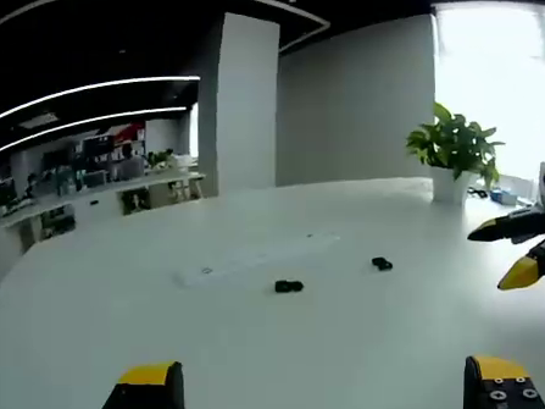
Of the spot at x=207, y=104 and the spot at x=467, y=83, which has the smaller depth? -> the spot at x=467, y=83
Estimate the true distance between the spot at x=418, y=324 and the spot at x=255, y=73. A rough figure will do. -> 2.5 m
What is the depth value of the spot at x=345, y=49? A rough figure will do. -> 2.5 m
which of the spot at x=162, y=321 and the spot at x=418, y=324 does the camera see from farther away -> the spot at x=162, y=321
Report the depth value at the spot at x=318, y=342. A rough figure will do. -> 0.2 m
How far does the spot at x=255, y=73 lie from the point of view of this shot? A rough figure will do. -> 2.3 m
